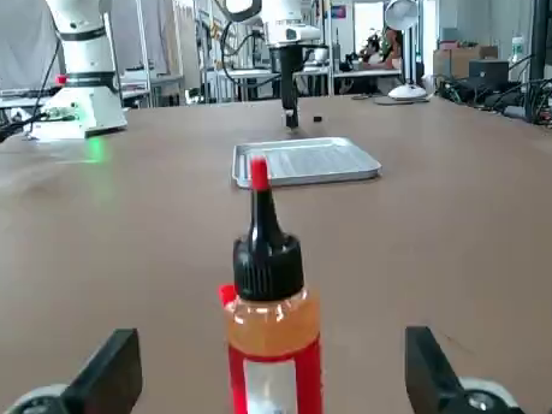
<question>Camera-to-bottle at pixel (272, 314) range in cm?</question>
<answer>approximately 14.4 cm</answer>
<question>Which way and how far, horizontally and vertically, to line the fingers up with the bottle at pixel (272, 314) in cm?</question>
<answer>left by 0.1 cm, up by 1.0 cm</answer>
